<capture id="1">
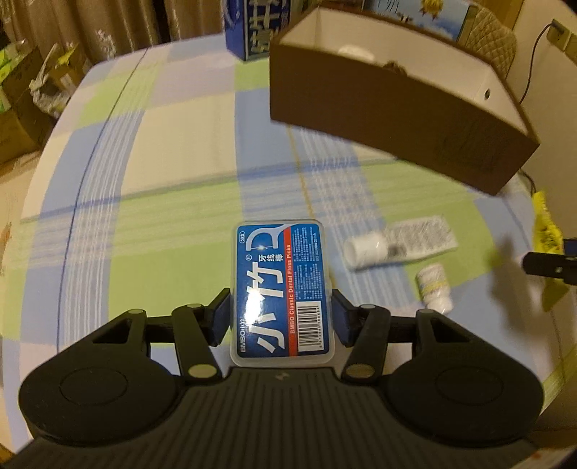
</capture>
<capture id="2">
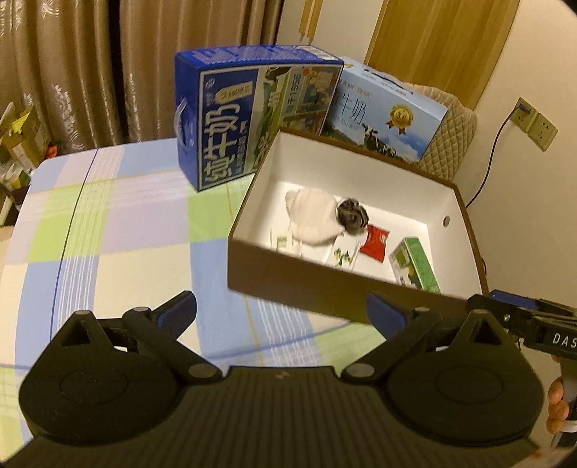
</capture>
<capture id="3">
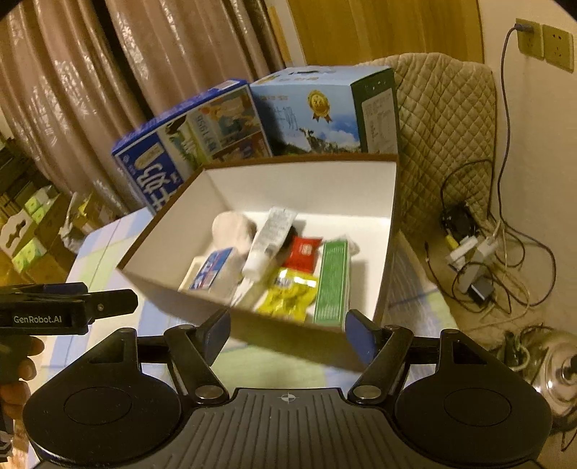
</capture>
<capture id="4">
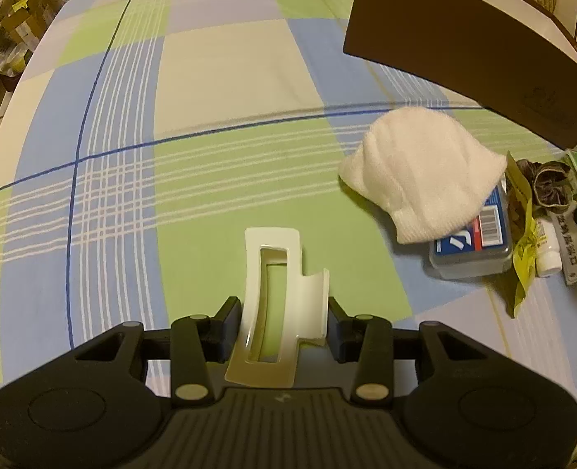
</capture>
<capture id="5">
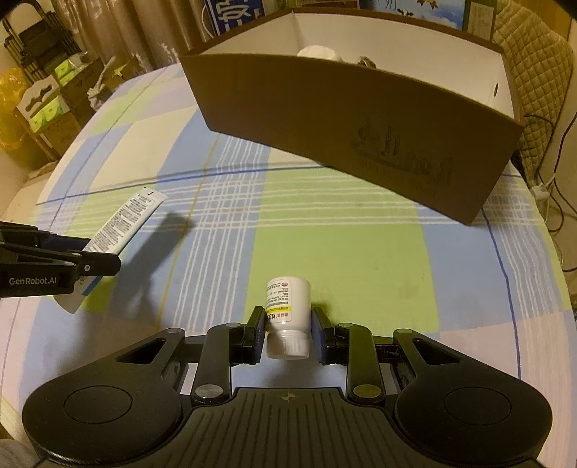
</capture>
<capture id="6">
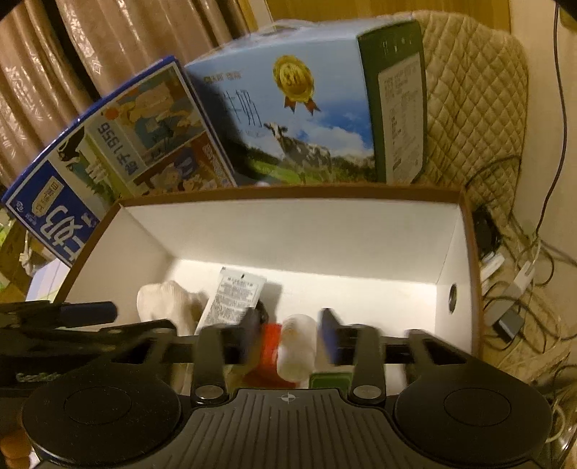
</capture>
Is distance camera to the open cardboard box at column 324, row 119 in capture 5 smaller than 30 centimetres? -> Yes.
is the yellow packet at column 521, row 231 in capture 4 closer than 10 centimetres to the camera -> No.
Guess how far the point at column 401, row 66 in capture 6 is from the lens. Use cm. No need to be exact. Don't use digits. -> Eighteen centimetres.
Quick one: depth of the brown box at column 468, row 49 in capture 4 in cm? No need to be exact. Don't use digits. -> Twenty-three centimetres.
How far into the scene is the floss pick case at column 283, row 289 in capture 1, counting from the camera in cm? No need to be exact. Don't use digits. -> Thirteen centimetres.
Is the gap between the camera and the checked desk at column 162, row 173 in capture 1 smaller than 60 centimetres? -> Yes.
